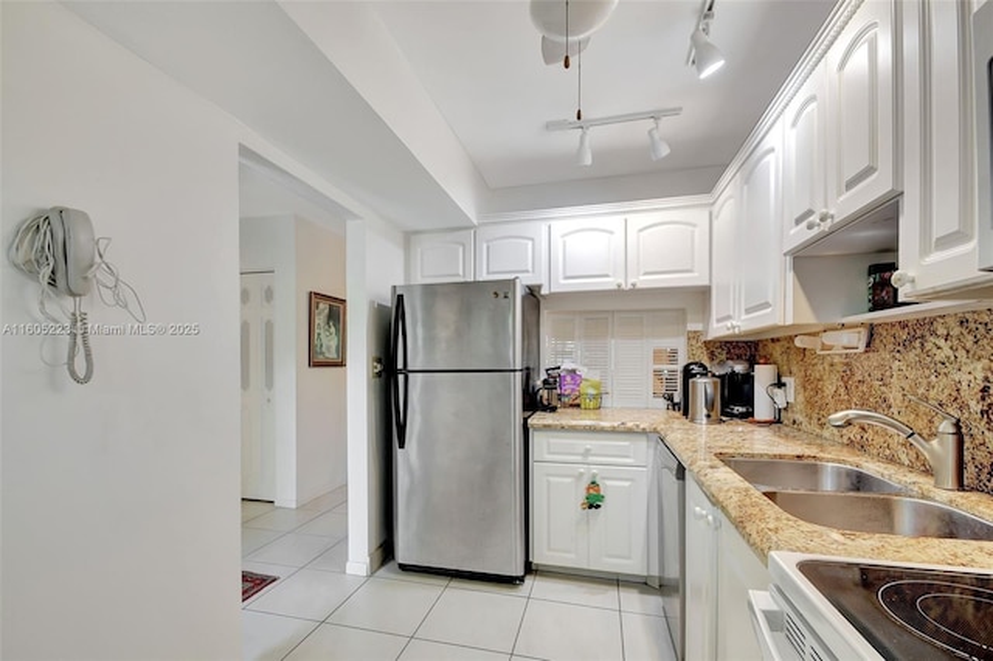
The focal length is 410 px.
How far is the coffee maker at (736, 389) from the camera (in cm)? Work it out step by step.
Edges: (733, 361), (733, 418)
True size ~ 34.3 cm
Size in the image = 418 - 361 = 57 px
Depth = focal length * true size / size in the image = 410 * 34.3 / 57 = 246.7 cm
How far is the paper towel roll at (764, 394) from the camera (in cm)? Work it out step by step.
Edges: (765, 363), (765, 422)
True size ~ 32.5 cm
Size in the image = 422 - 363 = 59 px
Depth = focal length * true size / size in the image = 410 * 32.5 / 59 = 225.8 cm
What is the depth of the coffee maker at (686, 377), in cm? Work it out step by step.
Edges: (707, 366), (682, 414)
True size ~ 32.7 cm
Size in the image = sqrt((707 - 682)**2 + (414 - 366)**2) = 54 px
Depth = focal length * true size / size in the image = 410 * 32.7 / 54 = 248.3 cm
